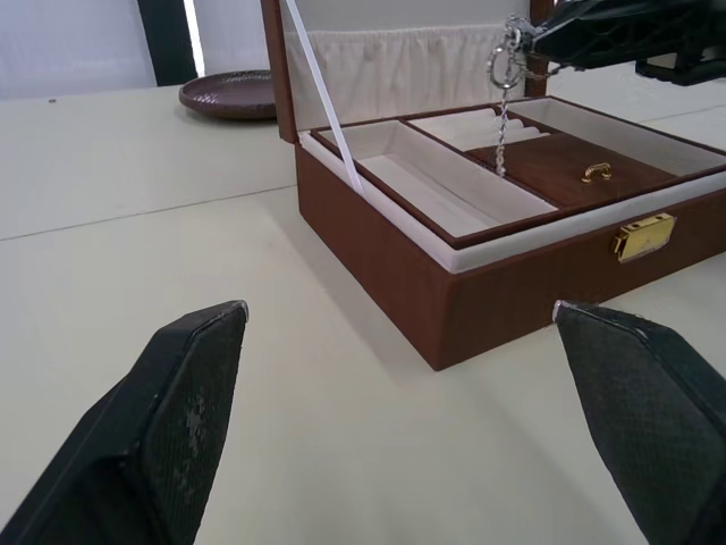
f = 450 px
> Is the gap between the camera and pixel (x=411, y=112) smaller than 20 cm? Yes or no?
no
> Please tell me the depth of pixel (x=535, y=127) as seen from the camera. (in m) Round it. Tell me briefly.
The distance from the camera to pixel (x=535, y=127) is 0.31 m.
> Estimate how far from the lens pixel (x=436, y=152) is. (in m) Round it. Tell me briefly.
Seen from the camera, pixel (x=436, y=152) lies at a depth of 0.28 m.
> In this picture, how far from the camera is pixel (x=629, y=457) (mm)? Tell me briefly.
Seen from the camera, pixel (x=629, y=457) lies at a depth of 75 mm.
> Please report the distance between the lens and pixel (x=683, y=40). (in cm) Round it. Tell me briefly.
The camera is separated from pixel (x=683, y=40) by 20 cm.
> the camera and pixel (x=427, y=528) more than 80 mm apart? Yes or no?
yes
